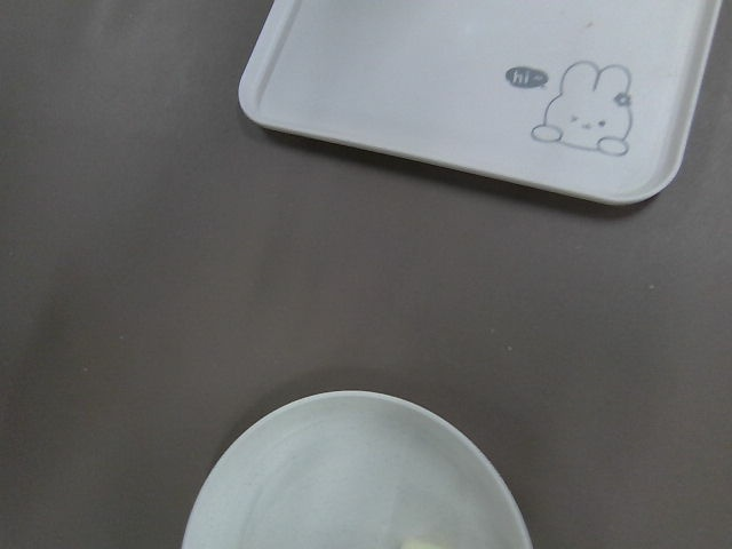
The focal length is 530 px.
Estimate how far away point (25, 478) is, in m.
0.371
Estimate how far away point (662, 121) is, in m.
0.332
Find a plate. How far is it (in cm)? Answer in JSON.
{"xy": [355, 469], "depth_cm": 31.7}
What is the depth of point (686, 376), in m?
0.293
